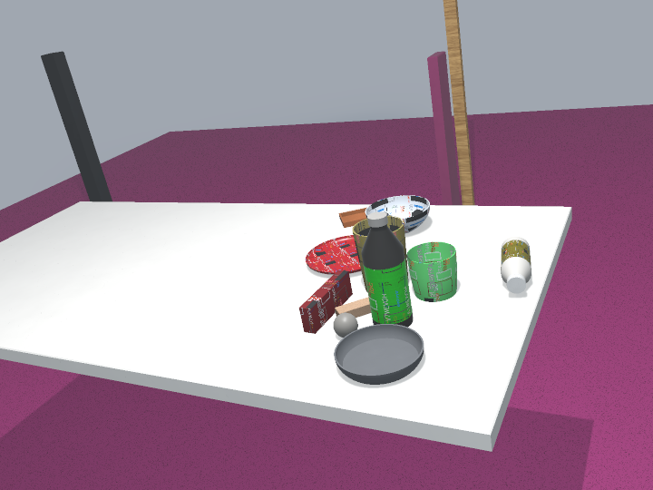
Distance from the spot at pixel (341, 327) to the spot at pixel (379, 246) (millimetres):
143
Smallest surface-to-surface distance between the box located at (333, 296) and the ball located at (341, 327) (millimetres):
36
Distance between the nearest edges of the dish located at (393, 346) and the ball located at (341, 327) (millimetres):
11
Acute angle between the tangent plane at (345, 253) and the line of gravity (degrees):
90
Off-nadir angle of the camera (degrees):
67
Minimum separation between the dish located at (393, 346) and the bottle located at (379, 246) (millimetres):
13
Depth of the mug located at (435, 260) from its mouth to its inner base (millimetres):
70
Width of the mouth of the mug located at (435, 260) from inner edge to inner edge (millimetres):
80
